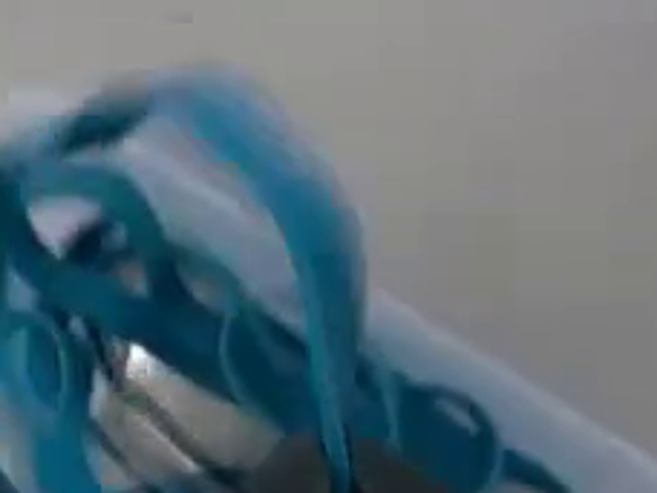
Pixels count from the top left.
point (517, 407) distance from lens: 11.5 in
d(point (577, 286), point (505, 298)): 0.9 in
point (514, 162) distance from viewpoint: 12.0 in
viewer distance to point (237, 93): 12.0 in
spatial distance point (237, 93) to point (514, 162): 3.6 in
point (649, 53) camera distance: 12.3 in
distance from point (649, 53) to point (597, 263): 2.8 in
